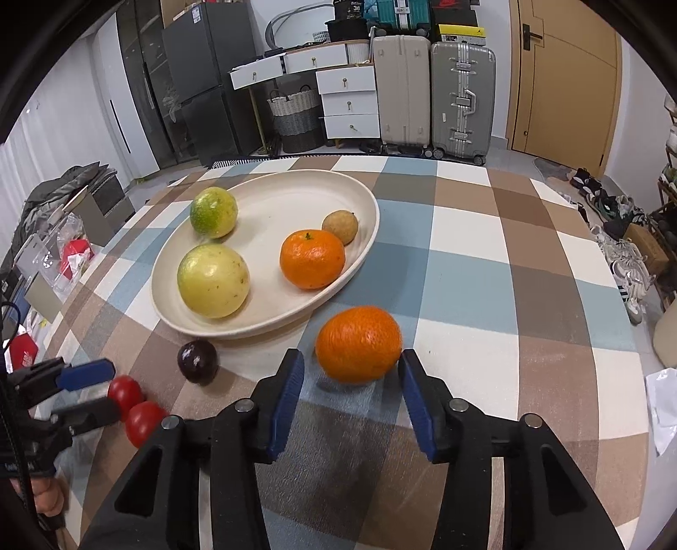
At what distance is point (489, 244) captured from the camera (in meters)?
0.205

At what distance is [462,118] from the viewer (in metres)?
1.185

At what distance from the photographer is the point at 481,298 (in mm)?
171

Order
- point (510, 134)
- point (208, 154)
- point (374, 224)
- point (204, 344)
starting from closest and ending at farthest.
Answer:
point (204, 344) < point (374, 224) < point (510, 134) < point (208, 154)

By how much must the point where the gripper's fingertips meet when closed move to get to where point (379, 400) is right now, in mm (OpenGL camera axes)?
(15, -23, -7)

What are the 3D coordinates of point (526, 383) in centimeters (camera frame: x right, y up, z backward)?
(10.8, -5.5, -12.6)

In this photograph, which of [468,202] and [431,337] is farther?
[468,202]

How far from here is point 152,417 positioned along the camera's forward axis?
4.30 inches

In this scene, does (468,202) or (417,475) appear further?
(468,202)

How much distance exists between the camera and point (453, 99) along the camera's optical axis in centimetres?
111.0

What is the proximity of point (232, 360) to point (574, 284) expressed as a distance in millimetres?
283

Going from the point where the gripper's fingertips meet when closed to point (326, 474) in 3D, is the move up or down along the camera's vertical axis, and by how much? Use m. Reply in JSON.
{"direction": "down", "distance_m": 0.059}

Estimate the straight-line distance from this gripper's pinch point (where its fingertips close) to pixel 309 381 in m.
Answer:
0.035

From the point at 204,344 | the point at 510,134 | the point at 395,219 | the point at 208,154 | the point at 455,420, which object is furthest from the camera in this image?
the point at 208,154

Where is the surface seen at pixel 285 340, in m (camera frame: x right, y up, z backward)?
(-0.043, -0.032, -0.167)

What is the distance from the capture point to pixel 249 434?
0.067 meters

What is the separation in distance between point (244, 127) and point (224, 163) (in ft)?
1.200

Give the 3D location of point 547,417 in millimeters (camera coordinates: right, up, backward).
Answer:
(118, -75, -109)

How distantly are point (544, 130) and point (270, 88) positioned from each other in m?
2.256

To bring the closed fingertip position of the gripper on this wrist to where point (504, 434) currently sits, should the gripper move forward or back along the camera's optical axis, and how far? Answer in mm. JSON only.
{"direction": "back", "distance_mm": 64}

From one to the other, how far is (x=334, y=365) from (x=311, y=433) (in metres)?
0.044

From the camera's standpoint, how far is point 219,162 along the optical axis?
75.67 inches

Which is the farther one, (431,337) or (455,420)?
(431,337)

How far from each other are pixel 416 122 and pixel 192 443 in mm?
1775

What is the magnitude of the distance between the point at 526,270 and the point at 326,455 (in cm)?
20.2

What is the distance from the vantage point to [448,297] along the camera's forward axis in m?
0.175

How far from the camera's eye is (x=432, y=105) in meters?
1.224
